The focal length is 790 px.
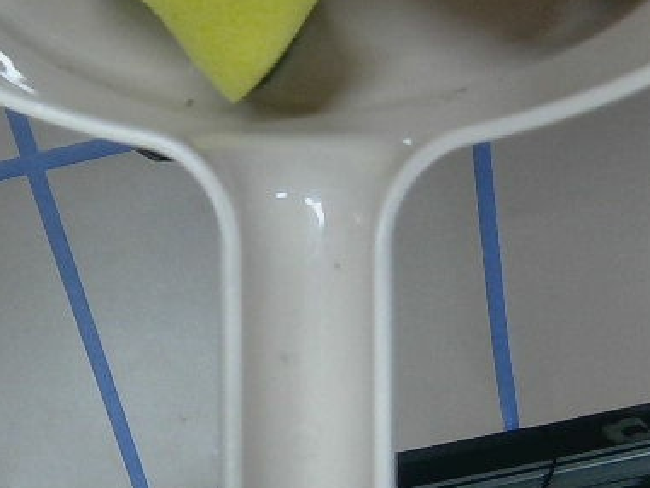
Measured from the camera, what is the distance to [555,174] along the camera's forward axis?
450 millimetres

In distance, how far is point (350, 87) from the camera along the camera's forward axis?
200 millimetres

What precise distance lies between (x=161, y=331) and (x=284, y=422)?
323 millimetres

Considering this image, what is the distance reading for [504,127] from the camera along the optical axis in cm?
15.7

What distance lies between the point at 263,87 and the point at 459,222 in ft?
0.884

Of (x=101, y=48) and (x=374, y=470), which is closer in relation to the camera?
(x=374, y=470)

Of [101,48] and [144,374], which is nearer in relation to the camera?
[101,48]

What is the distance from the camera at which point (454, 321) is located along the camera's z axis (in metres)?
0.469

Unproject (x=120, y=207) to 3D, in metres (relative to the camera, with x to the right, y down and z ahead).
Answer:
(-0.110, -0.020, 0.421)

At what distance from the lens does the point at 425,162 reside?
0.150 meters

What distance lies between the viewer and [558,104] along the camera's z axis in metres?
0.158

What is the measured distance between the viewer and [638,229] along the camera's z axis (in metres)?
0.467

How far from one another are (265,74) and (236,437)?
92mm

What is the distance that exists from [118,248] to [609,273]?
0.279 meters

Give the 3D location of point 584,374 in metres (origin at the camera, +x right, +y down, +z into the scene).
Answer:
(0.156, 0.079, 0.491)

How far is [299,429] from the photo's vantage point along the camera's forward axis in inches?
5.34

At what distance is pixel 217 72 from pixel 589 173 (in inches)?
12.29

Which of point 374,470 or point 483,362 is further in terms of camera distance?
point 483,362

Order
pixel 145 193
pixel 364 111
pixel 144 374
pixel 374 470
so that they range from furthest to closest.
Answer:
pixel 144 374
pixel 145 193
pixel 364 111
pixel 374 470

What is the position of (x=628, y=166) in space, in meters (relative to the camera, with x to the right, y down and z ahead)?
(0.164, -0.041, 0.454)

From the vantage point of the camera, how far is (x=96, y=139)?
0.409m

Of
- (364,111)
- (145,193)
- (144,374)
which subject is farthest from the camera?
(144,374)

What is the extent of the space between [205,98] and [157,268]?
0.824 ft
